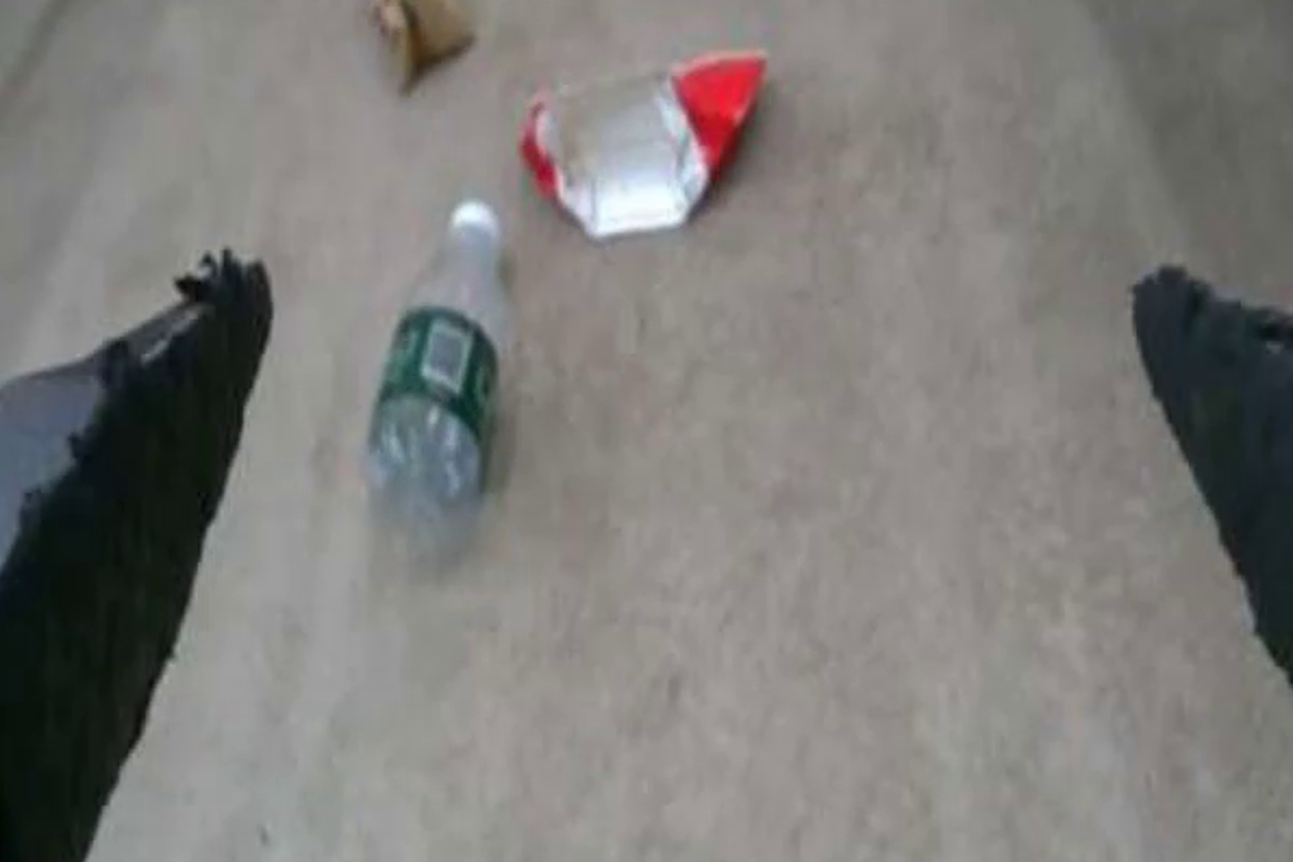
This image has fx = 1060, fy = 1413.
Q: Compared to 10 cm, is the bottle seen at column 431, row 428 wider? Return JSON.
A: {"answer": false}
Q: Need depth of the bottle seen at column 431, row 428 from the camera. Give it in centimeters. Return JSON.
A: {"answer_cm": 53.7}
